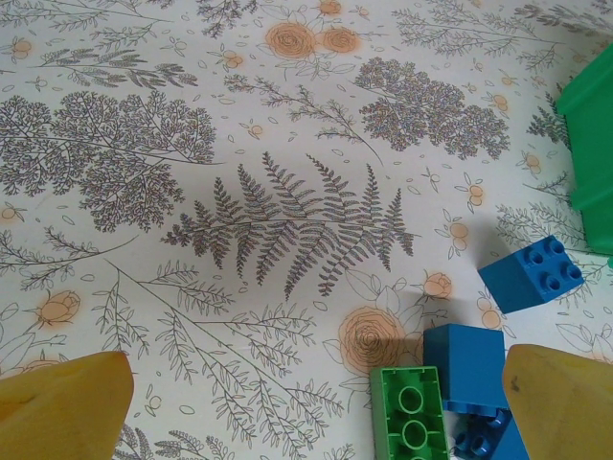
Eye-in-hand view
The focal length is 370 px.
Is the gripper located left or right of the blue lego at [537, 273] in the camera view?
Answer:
Left
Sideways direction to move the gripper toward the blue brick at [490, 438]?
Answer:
Right
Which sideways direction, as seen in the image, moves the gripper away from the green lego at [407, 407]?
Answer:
Left
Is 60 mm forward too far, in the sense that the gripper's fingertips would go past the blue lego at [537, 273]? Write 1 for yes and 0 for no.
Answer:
0
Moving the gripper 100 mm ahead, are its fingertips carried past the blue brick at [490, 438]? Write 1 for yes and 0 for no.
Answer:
1
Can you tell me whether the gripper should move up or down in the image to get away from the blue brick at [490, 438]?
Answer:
Up
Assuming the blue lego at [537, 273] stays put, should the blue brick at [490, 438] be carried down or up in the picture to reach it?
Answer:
Up
